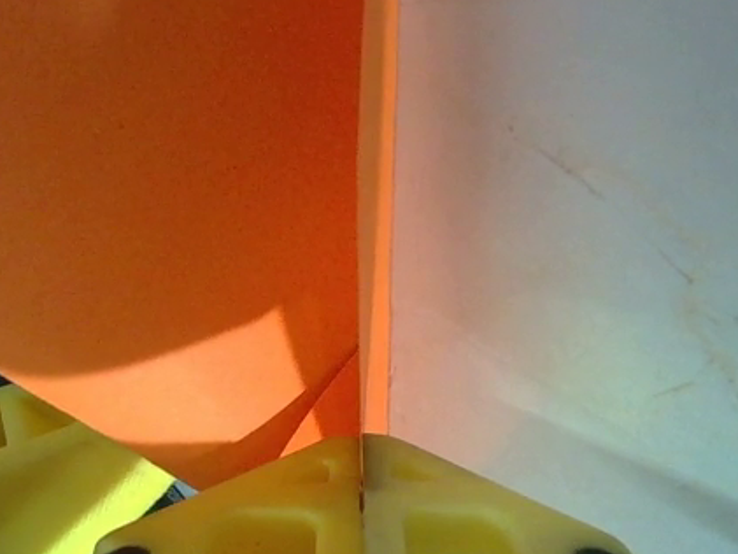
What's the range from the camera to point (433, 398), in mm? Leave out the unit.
124
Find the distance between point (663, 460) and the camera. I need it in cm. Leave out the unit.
8.6
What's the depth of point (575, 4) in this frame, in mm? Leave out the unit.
65
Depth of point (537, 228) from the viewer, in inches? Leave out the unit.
3.3
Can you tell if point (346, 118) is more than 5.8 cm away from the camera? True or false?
true
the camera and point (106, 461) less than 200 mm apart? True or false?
true
